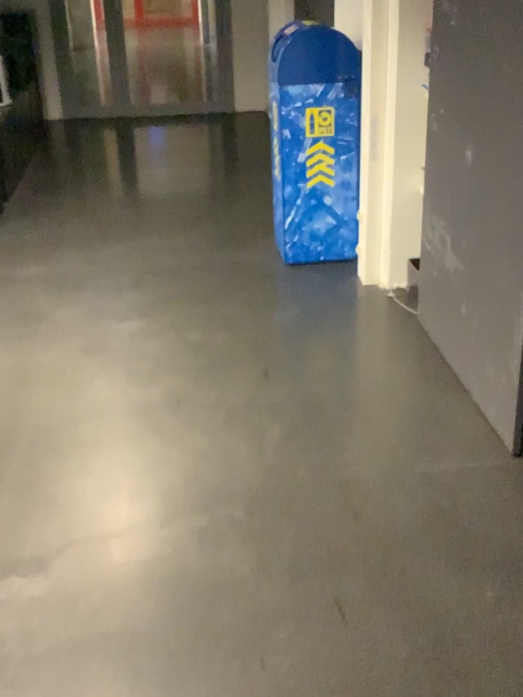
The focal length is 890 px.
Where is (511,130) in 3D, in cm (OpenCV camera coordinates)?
(71, -62, 247)

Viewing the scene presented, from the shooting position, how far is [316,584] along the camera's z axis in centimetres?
221

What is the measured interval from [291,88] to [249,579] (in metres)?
2.38

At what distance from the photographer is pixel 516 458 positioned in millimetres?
2657

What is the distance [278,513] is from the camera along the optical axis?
8.12ft

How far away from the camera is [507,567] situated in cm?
223

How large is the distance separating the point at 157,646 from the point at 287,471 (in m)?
0.76

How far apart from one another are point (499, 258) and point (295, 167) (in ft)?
5.20

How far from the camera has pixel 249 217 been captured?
484cm

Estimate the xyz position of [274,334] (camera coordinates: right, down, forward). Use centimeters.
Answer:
(5, -6, 354)

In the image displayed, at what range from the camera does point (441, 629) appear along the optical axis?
6.72ft

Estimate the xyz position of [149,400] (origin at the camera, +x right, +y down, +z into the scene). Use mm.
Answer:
(-383, 178, 3074)

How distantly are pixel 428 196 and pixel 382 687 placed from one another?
75.7 inches

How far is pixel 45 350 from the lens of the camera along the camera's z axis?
3.45m

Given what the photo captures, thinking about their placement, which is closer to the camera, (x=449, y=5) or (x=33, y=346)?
(x=449, y=5)

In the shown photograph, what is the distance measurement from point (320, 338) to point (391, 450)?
84cm

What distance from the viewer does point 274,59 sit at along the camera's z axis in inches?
152

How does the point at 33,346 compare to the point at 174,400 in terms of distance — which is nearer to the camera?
the point at 174,400

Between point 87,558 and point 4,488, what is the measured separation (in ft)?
1.47

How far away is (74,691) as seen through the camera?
6.31 feet
